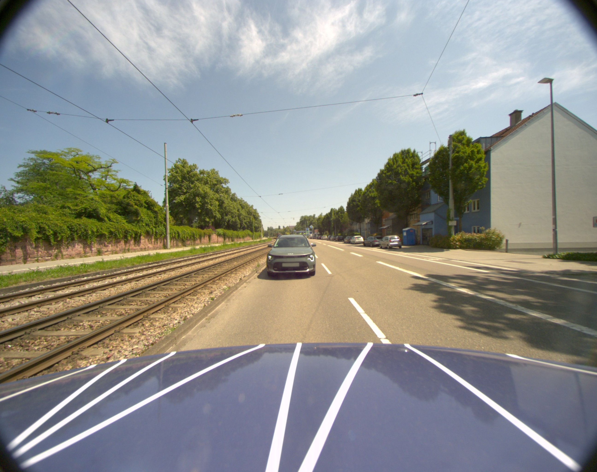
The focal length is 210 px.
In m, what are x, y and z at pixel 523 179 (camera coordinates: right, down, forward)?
(20.78, -5.43, 19.43)

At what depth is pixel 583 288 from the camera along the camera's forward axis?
6318 mm

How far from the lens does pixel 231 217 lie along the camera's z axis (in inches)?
2343

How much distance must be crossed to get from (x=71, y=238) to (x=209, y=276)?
11095 millimetres

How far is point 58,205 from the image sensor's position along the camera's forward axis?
1687cm

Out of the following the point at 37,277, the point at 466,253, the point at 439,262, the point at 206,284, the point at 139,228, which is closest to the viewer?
the point at 206,284

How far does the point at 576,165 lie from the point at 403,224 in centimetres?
1827

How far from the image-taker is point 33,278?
7444 mm

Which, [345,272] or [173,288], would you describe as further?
[345,272]

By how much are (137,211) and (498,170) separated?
33042 mm

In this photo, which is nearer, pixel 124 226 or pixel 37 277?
pixel 37 277

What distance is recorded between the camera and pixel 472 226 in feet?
71.3

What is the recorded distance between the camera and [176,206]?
3903 cm

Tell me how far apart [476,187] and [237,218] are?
5320 cm

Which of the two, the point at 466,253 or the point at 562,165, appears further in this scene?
the point at 562,165

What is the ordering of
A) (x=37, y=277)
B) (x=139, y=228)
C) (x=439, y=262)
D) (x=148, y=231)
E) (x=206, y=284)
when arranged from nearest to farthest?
(x=206, y=284) → (x=37, y=277) → (x=439, y=262) → (x=139, y=228) → (x=148, y=231)

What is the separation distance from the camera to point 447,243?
19817 mm

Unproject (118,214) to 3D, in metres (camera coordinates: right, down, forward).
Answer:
(-16.02, -2.06, 18.49)

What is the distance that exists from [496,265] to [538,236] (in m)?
14.9

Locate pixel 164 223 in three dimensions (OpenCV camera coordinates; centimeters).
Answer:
(-1430, -159, 2214)

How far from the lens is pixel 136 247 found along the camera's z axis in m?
19.0

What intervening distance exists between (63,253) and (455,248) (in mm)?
29361

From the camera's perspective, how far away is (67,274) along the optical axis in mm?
8433
